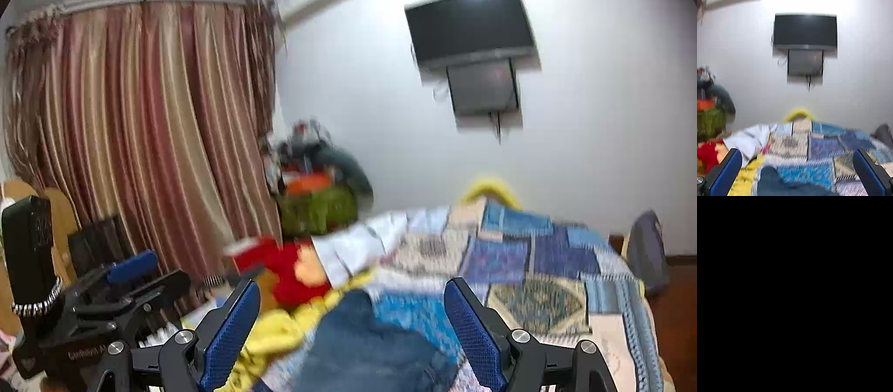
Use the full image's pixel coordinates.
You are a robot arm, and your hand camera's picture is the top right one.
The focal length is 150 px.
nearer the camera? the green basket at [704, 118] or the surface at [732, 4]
The green basket at [704, 118]
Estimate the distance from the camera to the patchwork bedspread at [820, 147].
834 millimetres
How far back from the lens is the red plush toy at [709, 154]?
589 millimetres
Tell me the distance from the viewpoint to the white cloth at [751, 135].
924 millimetres
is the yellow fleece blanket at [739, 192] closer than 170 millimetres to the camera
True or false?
False
